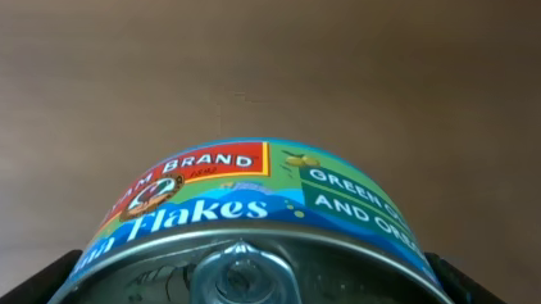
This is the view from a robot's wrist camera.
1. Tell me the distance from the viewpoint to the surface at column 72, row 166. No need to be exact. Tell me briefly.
Looking through the camera, the surface at column 72, row 166 is about 11 inches away.
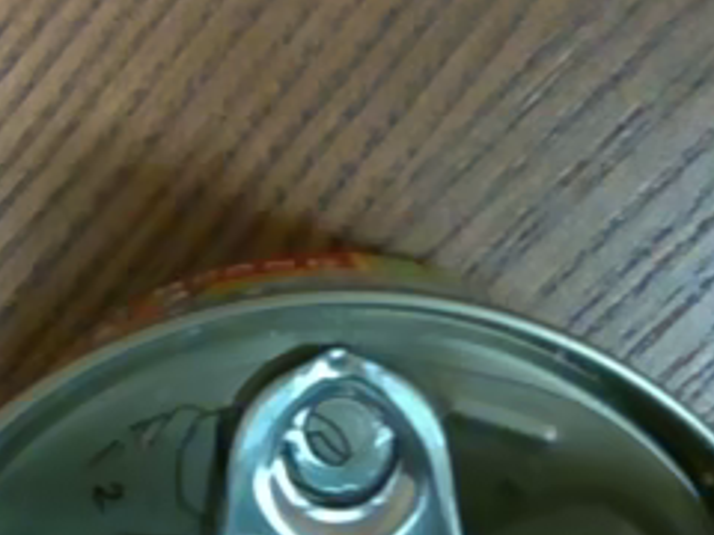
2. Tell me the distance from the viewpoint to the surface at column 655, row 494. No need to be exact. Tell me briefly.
Looking through the camera, the surface at column 655, row 494 is about 3 inches away.
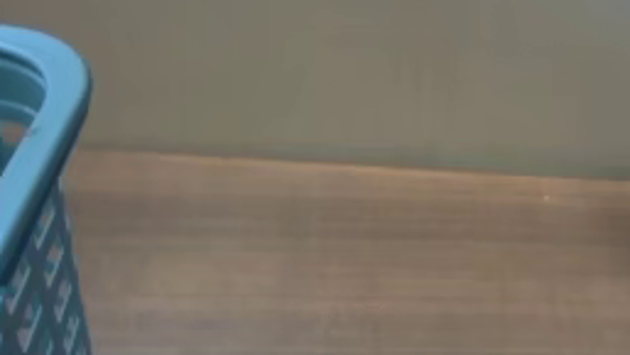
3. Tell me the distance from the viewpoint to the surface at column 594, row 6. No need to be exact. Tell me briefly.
Looking through the camera, the surface at column 594, row 6 is about 25 inches away.
